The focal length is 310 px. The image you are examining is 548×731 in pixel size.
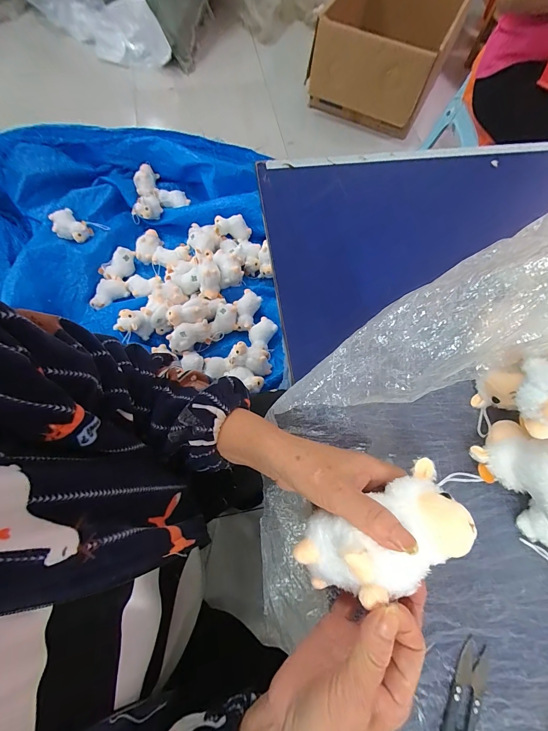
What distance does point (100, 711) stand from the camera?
7.29 inches

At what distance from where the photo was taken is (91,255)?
898mm

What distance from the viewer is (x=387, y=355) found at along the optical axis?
0.277 meters

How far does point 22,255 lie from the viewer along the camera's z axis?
855mm

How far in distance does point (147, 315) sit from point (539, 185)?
0.864 m

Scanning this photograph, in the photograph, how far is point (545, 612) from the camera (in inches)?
10.70

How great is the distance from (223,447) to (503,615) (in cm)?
28.7

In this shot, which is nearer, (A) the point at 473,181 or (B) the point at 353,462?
(B) the point at 353,462

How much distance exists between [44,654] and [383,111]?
68.63 inches

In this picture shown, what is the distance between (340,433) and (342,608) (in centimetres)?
14.3

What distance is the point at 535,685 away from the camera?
25.4cm

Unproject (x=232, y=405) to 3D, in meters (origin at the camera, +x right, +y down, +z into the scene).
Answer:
(-0.040, 0.038, 0.292)

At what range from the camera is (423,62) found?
3.711 feet

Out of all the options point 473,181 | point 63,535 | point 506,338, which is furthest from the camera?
point 473,181

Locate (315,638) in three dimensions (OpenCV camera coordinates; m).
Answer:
(0.031, 0.206, 0.232)

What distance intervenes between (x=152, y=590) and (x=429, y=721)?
9.58 inches

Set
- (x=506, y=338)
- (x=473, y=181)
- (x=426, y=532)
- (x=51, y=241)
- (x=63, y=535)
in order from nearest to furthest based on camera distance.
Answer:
(x=63, y=535), (x=426, y=532), (x=506, y=338), (x=473, y=181), (x=51, y=241)

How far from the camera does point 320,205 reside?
48.6 centimetres

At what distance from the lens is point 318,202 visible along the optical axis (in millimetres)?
481

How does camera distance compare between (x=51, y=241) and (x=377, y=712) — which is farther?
(x=51, y=241)

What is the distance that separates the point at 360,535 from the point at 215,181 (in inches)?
44.68

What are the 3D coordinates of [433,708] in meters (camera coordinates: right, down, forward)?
(0.128, 0.275, 0.248)
